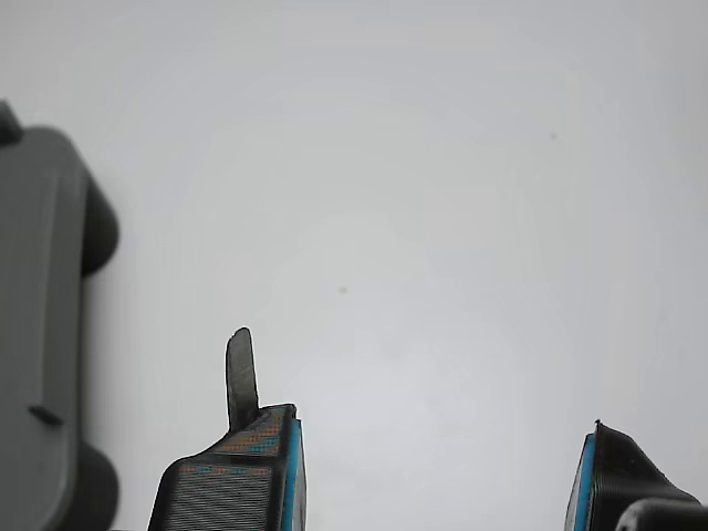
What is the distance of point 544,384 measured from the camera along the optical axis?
29.1 cm

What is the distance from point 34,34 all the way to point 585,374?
362mm

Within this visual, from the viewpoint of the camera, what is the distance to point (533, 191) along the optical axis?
0.329m

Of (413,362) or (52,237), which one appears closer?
(52,237)

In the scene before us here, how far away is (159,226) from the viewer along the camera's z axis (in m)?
0.332

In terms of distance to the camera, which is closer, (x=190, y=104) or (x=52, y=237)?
(x=52, y=237)

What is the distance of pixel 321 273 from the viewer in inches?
12.49

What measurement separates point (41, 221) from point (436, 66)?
0.677ft

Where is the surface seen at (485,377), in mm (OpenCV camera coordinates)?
(46, 37, 293)

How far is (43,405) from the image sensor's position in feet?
0.727

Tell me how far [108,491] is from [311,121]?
0.630 ft

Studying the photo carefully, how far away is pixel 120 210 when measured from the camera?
0.337 metres

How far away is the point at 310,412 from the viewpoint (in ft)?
0.957

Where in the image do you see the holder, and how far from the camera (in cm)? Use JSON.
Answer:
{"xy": [39, 331], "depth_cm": 23.4}

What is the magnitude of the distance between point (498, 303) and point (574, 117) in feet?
0.348

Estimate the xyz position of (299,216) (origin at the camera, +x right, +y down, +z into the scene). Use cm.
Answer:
(-2.9, -2.9, 33.0)

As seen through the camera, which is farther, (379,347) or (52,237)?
(379,347)

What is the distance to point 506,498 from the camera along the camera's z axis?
272mm
